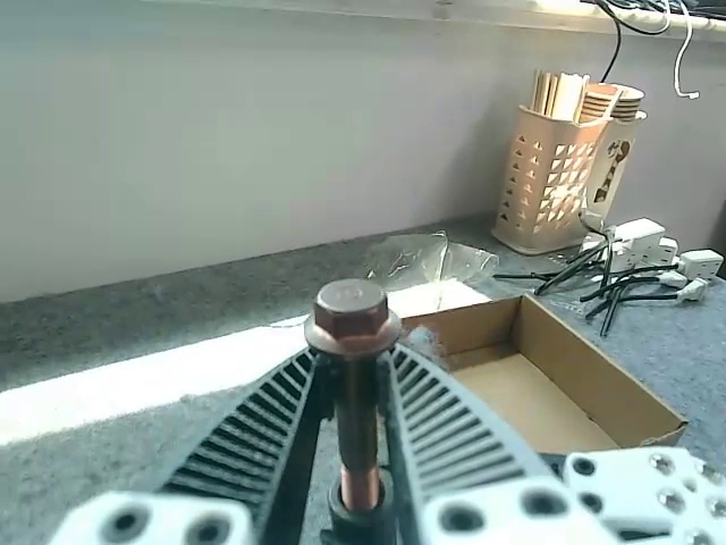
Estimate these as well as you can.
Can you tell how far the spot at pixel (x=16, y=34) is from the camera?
Approximately 359 mm

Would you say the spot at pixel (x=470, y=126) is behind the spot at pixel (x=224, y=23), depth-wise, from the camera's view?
Yep

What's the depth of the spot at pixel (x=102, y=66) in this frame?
Approximately 395 mm

